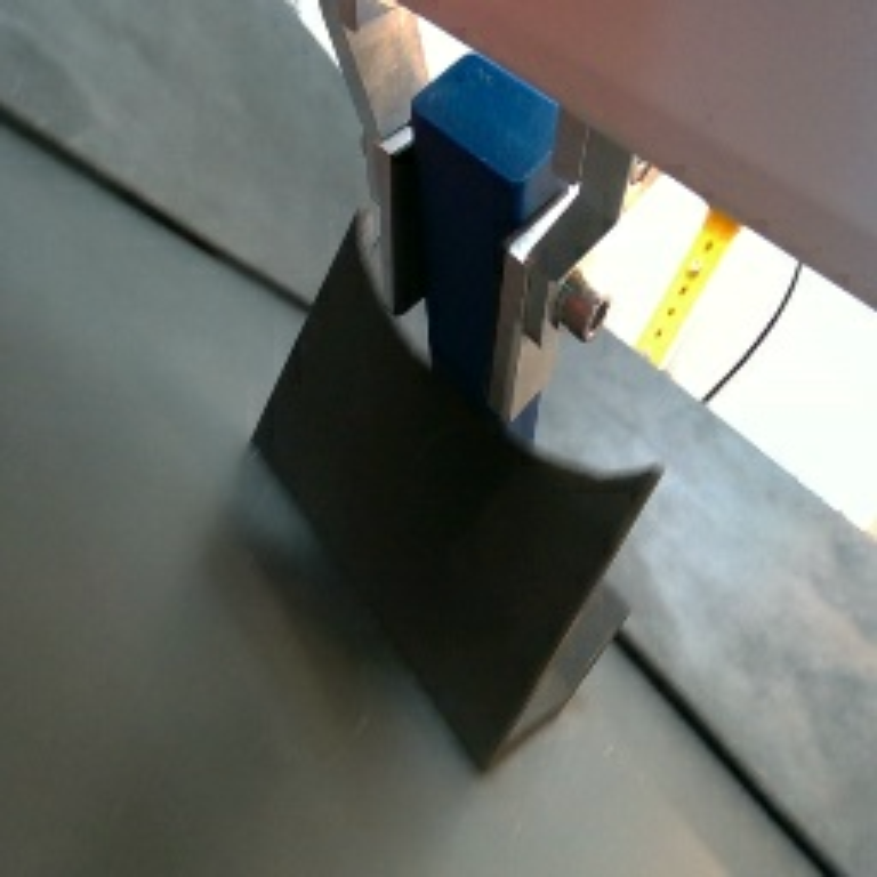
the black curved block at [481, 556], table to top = 6.3 cm
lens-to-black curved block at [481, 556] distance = 14.9 cm
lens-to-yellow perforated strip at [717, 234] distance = 52.0 cm
